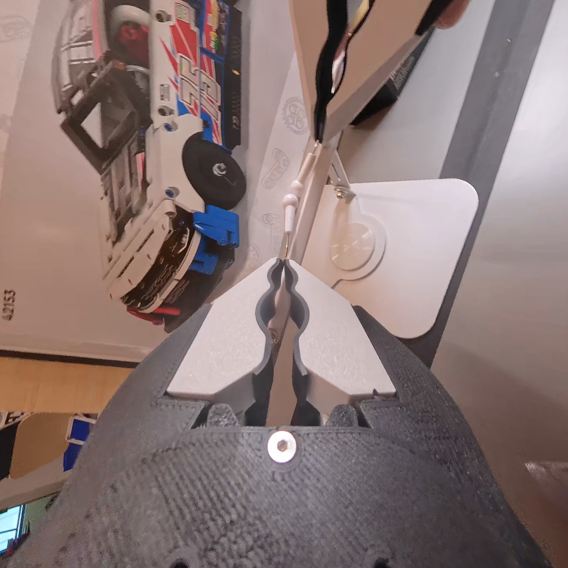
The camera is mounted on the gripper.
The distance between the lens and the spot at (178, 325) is 0.15 m.
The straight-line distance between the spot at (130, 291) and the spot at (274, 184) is 0.10 m.
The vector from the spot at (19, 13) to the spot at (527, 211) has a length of 0.33 m.
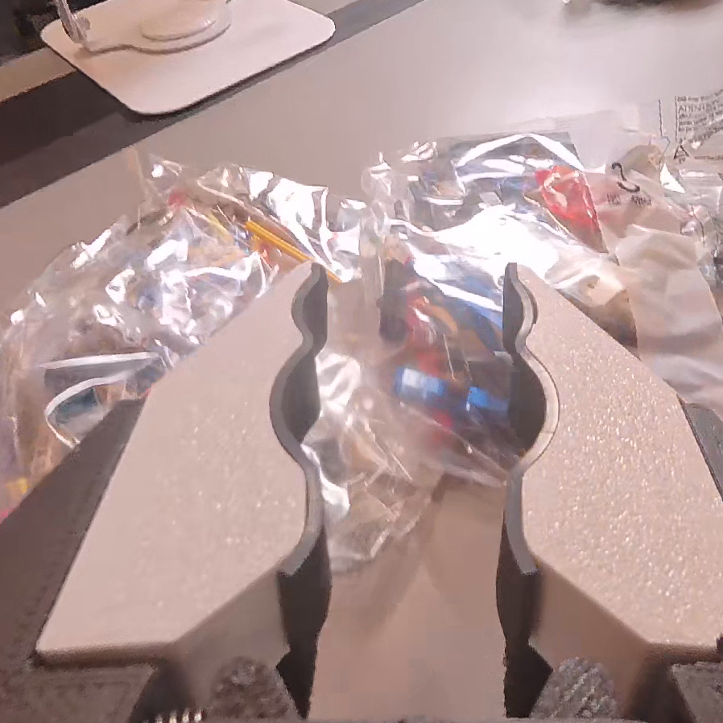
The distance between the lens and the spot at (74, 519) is 0.08 m.
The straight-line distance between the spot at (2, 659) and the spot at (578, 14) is 0.52 m.
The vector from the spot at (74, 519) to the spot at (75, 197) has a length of 0.36 m.
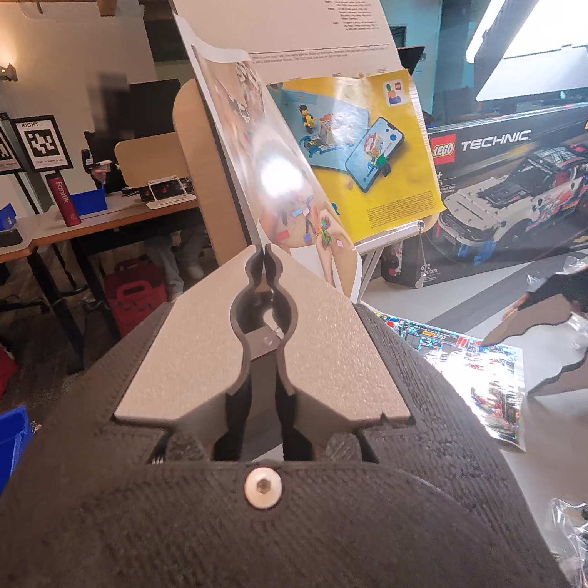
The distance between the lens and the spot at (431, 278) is 0.59 m.
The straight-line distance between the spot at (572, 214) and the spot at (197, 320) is 0.76 m.
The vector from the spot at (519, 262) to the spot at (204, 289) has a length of 0.70 m.
